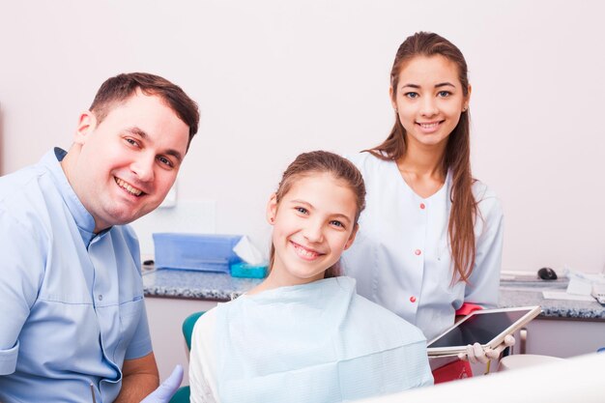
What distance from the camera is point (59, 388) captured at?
1.05 m

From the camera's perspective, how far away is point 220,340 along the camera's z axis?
1118 mm

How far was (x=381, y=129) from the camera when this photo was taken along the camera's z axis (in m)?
2.36

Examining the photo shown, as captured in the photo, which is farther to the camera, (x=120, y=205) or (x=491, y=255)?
(x=491, y=255)

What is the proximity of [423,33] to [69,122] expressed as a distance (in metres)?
1.90

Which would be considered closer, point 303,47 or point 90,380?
point 90,380

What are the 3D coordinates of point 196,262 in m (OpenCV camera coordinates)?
(-0.46, 0.26, 2.41)

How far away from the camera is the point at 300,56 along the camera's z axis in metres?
2.42

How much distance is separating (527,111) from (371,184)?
116 cm

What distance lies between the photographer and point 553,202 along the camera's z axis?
7.47ft

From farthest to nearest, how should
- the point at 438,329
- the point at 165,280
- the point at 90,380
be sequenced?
the point at 165,280 → the point at 438,329 → the point at 90,380

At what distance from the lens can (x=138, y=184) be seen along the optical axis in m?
1.12

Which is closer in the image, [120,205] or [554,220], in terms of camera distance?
[120,205]

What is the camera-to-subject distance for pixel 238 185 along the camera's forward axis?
251 centimetres

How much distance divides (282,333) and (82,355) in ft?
1.28

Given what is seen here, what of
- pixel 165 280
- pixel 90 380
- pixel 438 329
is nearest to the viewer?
pixel 90 380

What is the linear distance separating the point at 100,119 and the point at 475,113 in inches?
63.5

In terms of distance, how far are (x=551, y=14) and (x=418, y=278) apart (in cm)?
146

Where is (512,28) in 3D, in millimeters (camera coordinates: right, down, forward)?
(851, -700, 2258)

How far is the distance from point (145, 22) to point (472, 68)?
1.46 metres

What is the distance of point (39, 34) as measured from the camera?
104 inches

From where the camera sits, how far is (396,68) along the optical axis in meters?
1.40

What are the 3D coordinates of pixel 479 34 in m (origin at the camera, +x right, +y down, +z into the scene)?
(0.72, -0.68, 2.28)
